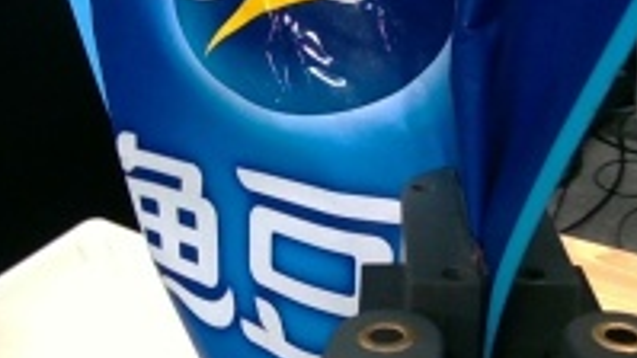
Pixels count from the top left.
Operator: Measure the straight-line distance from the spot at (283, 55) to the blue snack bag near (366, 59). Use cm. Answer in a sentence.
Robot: The distance of the spot at (283, 55) from the blue snack bag near (366, 59) is about 2 centimetres.
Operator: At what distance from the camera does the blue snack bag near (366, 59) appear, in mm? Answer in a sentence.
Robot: The camera is separated from the blue snack bag near (366, 59) by 120 millimetres.
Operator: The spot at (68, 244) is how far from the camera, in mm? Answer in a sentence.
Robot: The spot at (68, 244) lies at roughly 483 millimetres from the camera.
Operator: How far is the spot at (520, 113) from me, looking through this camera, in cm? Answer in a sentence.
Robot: From where the picture was taken, the spot at (520, 113) is about 8 centimetres away.
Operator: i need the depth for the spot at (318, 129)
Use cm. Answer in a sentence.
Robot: The camera sees the spot at (318, 129) at a depth of 13 centimetres.
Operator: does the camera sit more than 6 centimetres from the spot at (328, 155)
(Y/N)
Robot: Y
